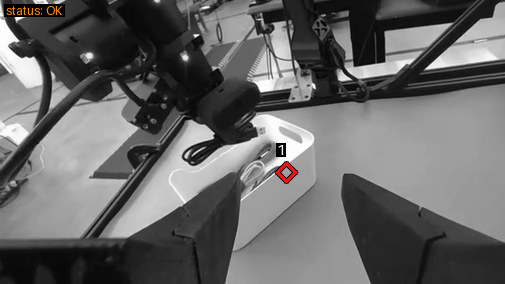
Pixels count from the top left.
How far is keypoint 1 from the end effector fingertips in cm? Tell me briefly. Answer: The gap is 25.6 cm.
